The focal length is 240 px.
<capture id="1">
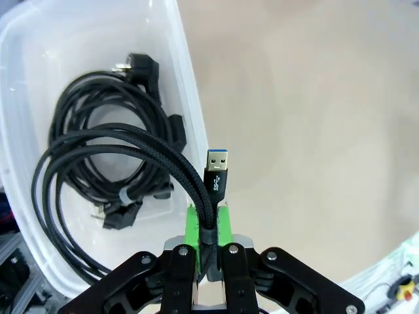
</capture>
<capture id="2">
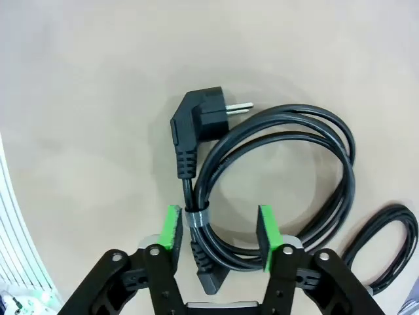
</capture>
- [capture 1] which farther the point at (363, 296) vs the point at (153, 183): the point at (363, 296)
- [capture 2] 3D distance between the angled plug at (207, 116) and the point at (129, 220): 11.6cm
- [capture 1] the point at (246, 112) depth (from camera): 32.1cm
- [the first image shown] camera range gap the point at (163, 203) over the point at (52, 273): 11.2cm
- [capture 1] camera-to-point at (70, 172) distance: 26.7cm
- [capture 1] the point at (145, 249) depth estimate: 34.2cm
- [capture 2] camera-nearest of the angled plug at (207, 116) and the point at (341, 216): the angled plug at (207, 116)
